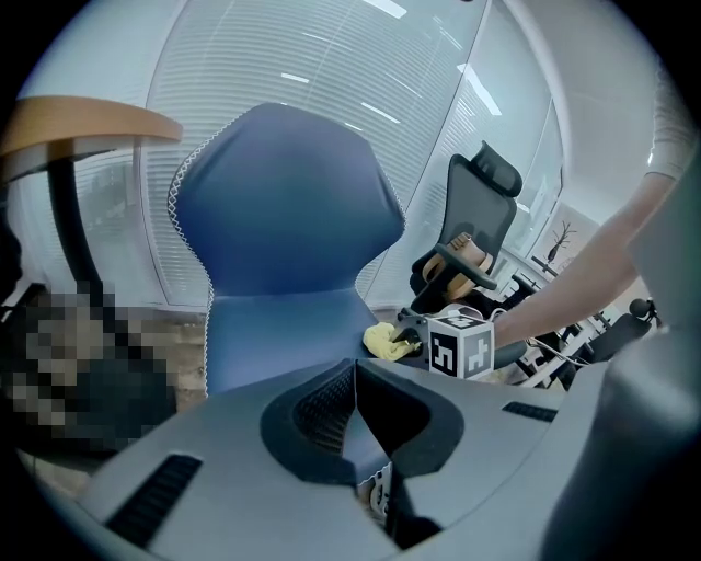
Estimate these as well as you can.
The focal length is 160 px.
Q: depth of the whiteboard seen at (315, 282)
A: I don't see any whiteboard in this image.
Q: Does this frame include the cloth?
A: yes
